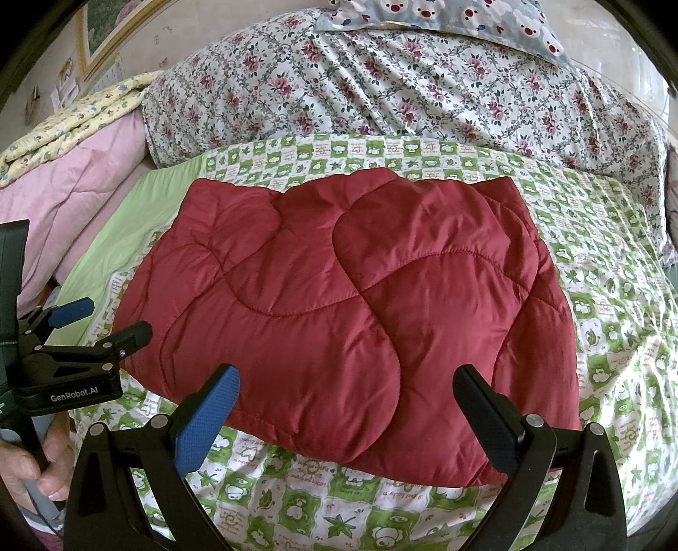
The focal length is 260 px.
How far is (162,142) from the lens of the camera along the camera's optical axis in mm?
579

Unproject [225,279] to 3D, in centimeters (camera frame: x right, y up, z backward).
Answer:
(-10.6, 0.9, -21.8)

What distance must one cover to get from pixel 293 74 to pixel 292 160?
0.213 m

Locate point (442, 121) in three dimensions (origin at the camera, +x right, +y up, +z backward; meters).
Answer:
(0.216, 0.371, -0.458)

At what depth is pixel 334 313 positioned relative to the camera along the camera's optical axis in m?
0.176

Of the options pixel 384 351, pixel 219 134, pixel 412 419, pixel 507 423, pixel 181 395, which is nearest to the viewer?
pixel 507 423

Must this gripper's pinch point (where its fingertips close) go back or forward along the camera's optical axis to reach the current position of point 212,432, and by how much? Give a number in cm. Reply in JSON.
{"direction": "back", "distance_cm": 5.5}

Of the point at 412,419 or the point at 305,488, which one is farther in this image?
the point at 305,488

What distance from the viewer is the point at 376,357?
0.155 m

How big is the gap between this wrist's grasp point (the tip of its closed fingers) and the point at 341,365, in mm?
26

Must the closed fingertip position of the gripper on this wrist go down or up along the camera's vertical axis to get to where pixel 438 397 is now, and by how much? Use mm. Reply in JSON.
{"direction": "down", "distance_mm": 27}

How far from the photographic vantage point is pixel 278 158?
55.5 cm

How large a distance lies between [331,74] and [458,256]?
512 mm

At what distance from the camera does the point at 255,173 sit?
1.835 ft

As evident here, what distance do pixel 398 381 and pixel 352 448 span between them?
1.97 inches

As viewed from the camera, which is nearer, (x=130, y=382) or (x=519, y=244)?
(x=519, y=244)

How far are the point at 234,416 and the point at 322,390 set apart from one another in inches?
2.79

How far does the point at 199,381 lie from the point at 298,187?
0.791 feet

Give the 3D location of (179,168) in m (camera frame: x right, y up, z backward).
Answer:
(-0.510, 0.378, -0.627)

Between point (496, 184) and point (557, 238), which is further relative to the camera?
point (557, 238)

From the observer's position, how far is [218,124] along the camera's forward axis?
53.4 centimetres

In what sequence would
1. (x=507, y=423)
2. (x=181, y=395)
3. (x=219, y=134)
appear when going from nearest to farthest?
(x=507, y=423), (x=181, y=395), (x=219, y=134)

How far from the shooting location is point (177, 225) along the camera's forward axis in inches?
10.88

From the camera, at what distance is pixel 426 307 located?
16.8 centimetres

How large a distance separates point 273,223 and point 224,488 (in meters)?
0.289

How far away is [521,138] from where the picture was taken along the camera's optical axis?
0.422 meters

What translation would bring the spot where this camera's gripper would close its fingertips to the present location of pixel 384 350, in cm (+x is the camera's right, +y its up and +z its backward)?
(2.4, -0.1, -2.8)
